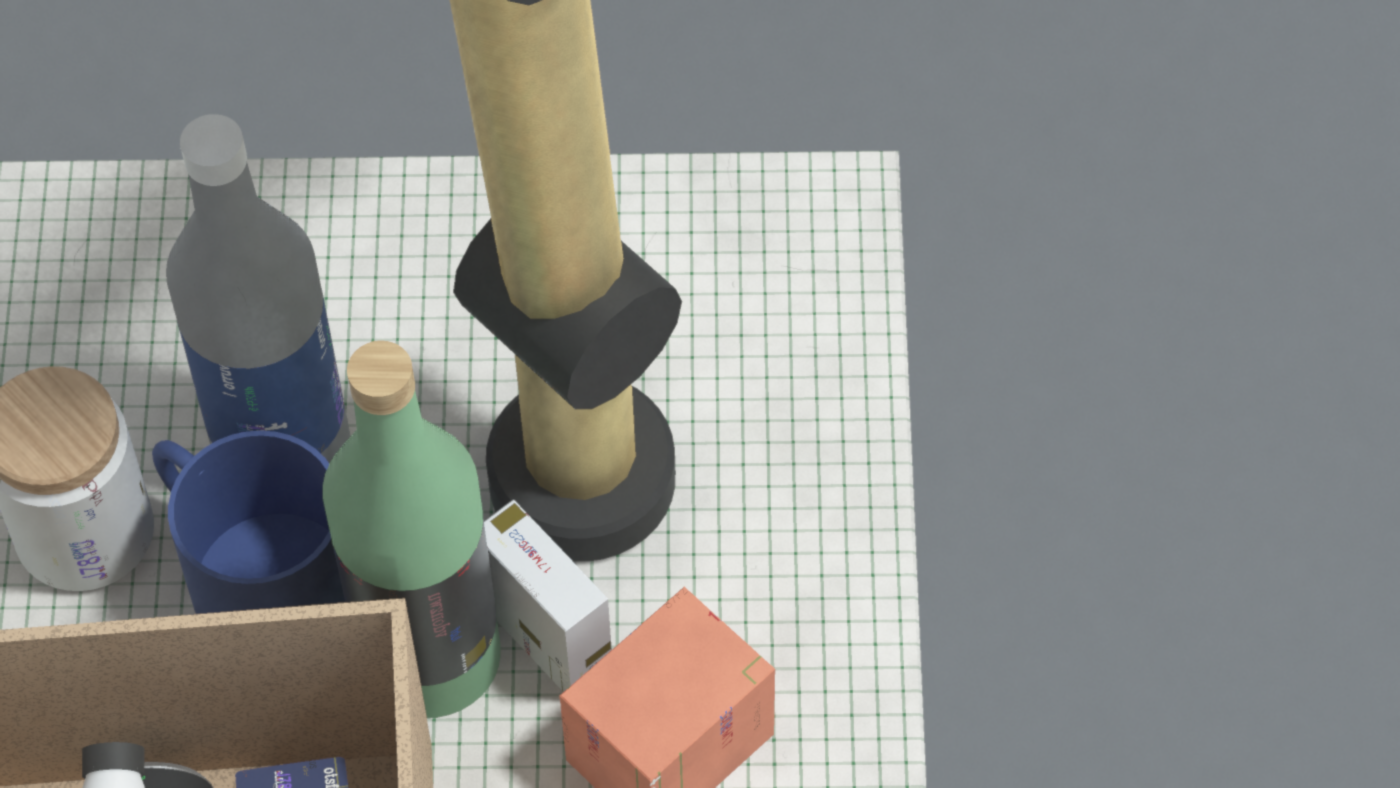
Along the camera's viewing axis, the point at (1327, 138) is 3.13 m out.
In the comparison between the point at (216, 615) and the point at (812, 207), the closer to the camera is the point at (216, 615).
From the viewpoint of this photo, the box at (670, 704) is 1.77 m away.
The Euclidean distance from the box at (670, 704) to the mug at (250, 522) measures 0.28 m.
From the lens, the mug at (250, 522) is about 1.91 m away.
